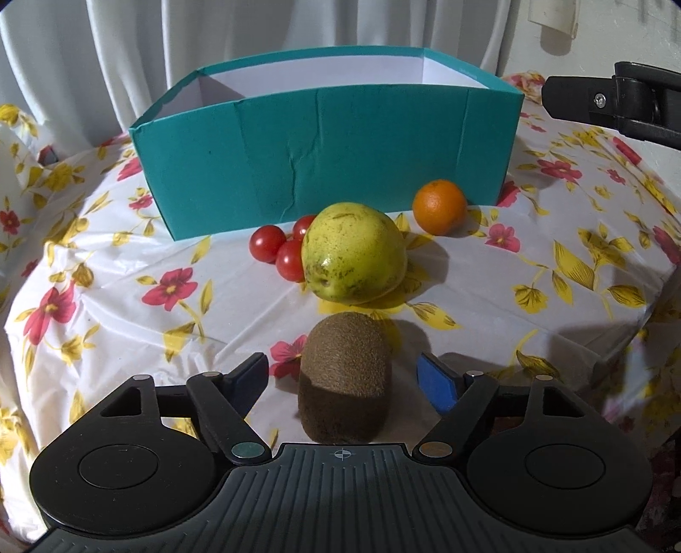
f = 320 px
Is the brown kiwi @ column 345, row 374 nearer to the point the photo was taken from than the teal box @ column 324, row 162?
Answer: yes
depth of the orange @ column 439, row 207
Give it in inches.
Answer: 8.3 inches
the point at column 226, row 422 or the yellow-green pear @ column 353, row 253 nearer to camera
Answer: the point at column 226, row 422
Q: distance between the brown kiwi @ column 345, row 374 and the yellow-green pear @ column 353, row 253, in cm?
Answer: 6.3 centimetres
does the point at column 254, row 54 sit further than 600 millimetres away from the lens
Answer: no
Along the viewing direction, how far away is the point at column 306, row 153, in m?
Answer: 0.197 metres
